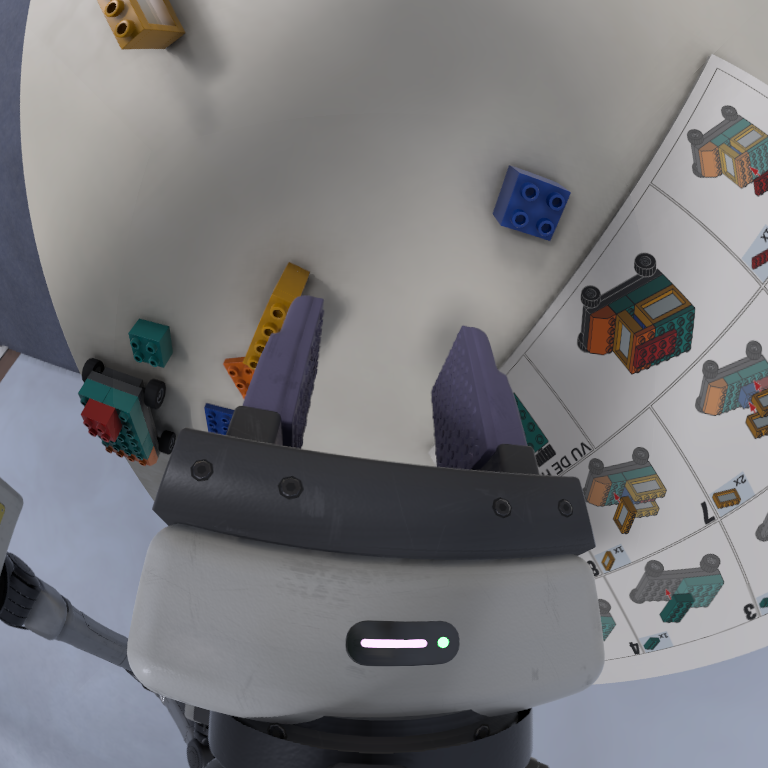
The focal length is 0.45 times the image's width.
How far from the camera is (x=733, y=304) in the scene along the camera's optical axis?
4.36 inches

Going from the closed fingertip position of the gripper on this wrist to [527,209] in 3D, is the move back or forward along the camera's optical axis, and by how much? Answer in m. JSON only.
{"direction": "forward", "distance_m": 0.023}

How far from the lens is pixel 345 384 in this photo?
0.946 feet

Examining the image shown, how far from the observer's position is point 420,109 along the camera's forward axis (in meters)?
0.13

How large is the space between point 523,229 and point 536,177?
3.0 cm

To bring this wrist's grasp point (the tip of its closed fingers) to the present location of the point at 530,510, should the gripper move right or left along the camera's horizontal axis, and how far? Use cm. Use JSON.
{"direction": "right", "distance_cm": 3.2}

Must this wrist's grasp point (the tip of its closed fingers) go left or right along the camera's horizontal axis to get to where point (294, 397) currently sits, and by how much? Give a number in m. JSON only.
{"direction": "left", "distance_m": 0.022}

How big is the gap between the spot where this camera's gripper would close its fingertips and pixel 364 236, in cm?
9.6

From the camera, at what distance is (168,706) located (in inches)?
13.74

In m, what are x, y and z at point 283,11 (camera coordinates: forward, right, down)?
(0.090, -0.049, -0.180)

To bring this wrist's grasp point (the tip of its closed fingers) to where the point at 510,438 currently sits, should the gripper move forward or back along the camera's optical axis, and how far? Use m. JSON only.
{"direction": "back", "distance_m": 0.043}

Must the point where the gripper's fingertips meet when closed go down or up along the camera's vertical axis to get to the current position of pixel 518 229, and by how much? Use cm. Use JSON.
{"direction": "up", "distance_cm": 7.0}

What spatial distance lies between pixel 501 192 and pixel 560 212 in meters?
0.03

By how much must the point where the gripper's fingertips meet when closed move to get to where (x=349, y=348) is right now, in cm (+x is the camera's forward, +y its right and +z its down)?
(12.7, -2.6, -1.4)

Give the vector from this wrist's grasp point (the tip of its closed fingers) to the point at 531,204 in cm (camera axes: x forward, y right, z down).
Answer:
(2.1, 7.7, -8.0)

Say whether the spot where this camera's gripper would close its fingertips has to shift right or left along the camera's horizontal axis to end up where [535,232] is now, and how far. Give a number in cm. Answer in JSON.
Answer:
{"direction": "right", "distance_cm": 8.3}

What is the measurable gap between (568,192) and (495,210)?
4.4cm

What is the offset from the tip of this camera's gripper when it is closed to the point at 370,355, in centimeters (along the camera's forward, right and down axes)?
(13.2, -1.0, -0.9)

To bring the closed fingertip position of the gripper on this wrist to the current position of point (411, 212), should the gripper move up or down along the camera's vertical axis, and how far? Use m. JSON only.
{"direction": "up", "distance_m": 0.084}

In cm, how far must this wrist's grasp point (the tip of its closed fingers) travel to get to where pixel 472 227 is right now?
10.8
